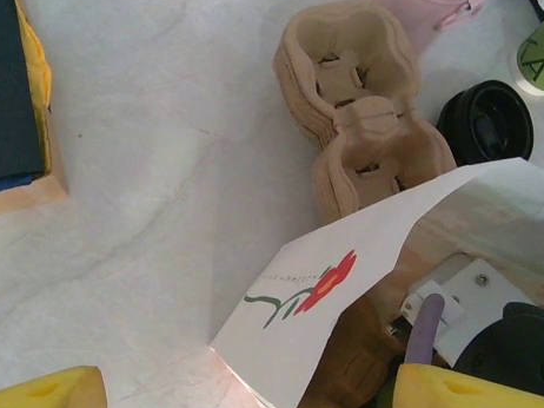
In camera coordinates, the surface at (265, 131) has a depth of 44.4 centimetres.
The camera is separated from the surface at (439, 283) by 22.5 centimetres.
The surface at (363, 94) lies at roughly 42.0 centimetres from the camera.
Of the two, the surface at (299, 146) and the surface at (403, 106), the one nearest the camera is the surface at (403, 106).
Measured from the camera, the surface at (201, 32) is 45.7 centimetres away.
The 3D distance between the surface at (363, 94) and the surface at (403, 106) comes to 4.6 centimetres.
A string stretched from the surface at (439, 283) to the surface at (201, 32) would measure 34.5 centimetres.
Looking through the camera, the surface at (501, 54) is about 52.9 centimetres away.
